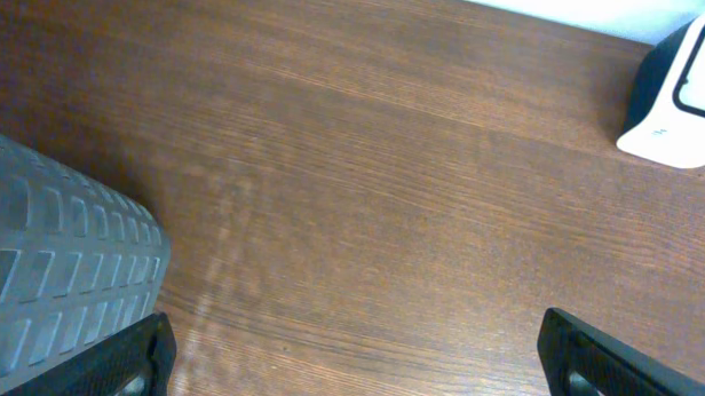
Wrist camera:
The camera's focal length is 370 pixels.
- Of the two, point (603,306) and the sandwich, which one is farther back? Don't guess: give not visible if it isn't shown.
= not visible
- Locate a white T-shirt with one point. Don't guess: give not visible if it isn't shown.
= not visible
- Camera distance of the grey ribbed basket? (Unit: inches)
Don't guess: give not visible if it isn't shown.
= 8.4
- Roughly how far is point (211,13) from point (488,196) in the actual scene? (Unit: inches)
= 15.1
